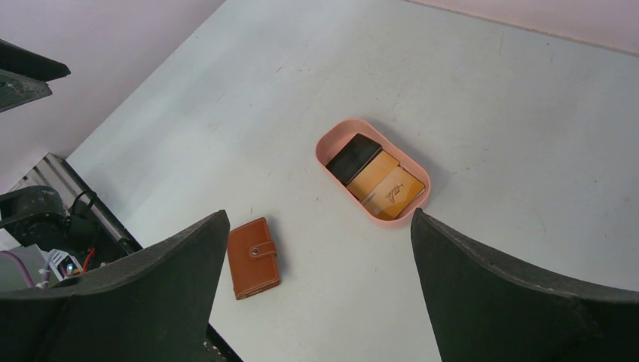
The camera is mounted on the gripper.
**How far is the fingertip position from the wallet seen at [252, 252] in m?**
0.360

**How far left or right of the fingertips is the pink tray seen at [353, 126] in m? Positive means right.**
0.054

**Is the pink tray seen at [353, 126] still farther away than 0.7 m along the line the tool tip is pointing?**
no

